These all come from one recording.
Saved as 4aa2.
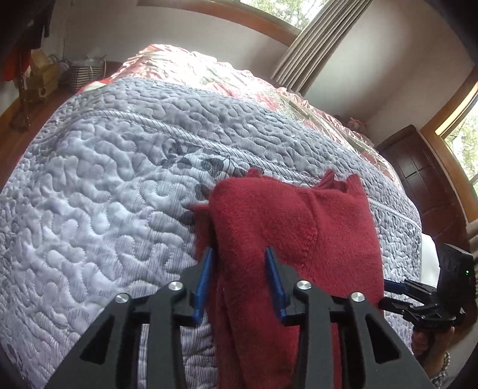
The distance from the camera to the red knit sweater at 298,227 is 157 millimeters.
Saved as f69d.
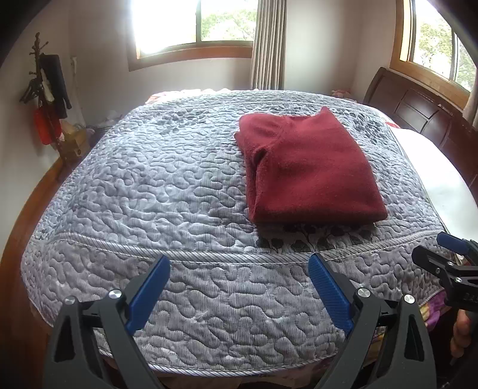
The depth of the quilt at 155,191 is 277 millimeters.
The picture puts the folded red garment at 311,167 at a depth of 243 millimeters.
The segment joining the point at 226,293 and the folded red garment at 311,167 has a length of 200 millimeters.
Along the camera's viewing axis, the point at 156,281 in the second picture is 100 millimeters out.
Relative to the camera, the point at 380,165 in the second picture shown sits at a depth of 356 millimeters.
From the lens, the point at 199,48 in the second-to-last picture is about 1101 millimeters away.
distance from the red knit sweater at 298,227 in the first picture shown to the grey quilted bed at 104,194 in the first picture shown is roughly 189 millimeters
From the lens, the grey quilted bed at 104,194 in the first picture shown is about 147 millimeters away.
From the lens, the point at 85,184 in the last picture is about 259 millimeters away.
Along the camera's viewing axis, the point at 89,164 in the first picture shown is 143 millimeters out.
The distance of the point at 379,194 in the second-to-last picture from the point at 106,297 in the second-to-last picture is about 495 millimeters.
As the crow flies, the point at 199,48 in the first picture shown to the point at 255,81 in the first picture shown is 766 millimeters.
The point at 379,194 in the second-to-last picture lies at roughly 335 millimeters from the camera.
